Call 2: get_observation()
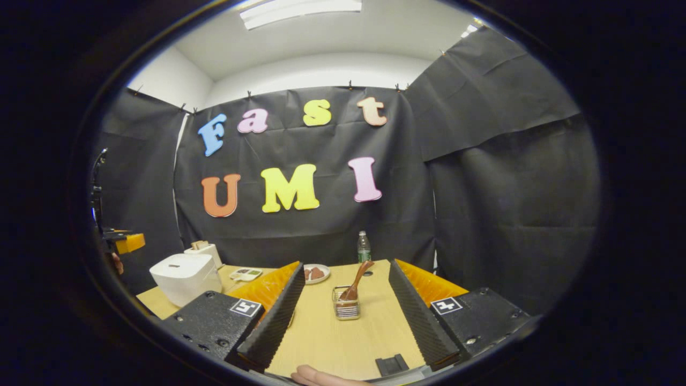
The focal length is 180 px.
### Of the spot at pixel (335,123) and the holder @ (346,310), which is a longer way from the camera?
spot at pixel (335,123)

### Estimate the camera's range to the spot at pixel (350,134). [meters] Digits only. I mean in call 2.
1.104

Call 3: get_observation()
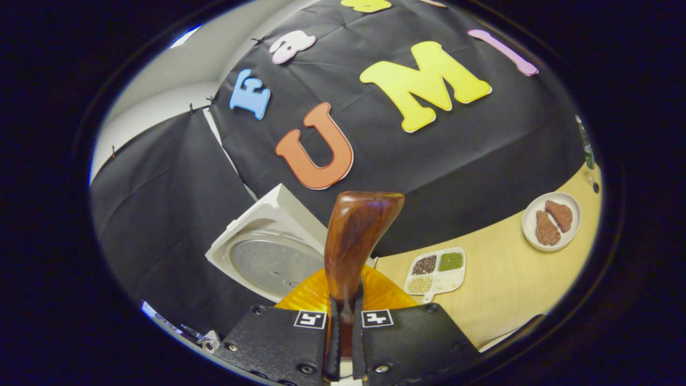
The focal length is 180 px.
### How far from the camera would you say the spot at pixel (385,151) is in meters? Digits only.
0.514

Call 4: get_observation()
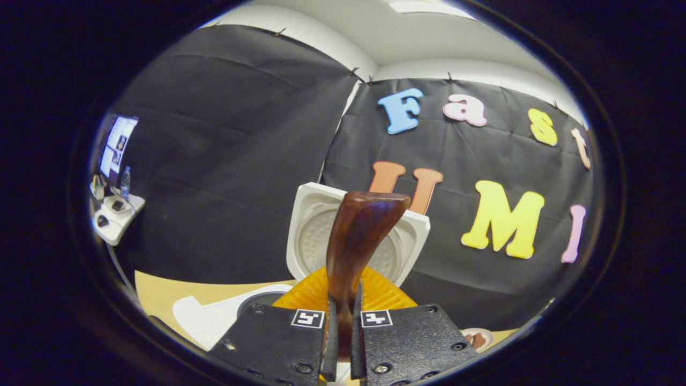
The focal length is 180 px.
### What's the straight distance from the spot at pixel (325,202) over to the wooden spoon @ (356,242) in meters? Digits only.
0.190

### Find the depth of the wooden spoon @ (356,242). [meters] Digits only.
0.080

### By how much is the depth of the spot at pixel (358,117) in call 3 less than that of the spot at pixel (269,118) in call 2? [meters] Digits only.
0.542

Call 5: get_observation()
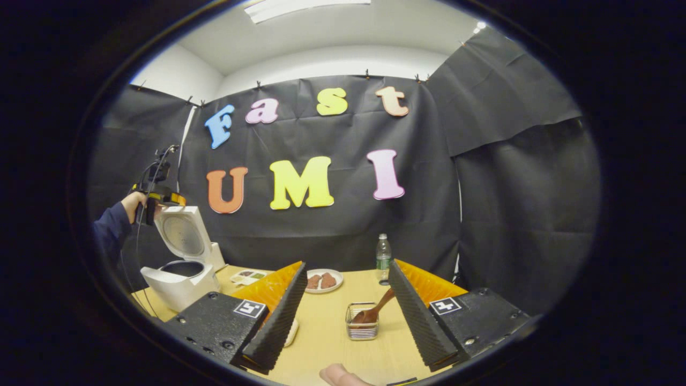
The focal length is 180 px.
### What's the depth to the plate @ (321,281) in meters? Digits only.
0.647

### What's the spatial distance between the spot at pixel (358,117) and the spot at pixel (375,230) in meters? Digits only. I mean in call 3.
0.525

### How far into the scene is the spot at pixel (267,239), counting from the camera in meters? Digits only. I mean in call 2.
0.952

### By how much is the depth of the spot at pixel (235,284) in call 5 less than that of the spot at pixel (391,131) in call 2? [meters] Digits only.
0.531

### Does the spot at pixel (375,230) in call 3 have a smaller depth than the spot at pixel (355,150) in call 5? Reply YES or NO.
YES

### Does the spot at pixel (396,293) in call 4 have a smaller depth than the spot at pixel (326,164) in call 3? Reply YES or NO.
YES

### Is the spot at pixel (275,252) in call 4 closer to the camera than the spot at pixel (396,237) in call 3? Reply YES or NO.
NO

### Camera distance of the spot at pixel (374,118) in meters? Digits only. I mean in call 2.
1.132

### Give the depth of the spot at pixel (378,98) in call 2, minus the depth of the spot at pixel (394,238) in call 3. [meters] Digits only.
0.575

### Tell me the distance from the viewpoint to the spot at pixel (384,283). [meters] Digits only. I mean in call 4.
0.105

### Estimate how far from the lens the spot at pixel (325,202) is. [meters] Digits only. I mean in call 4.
0.266

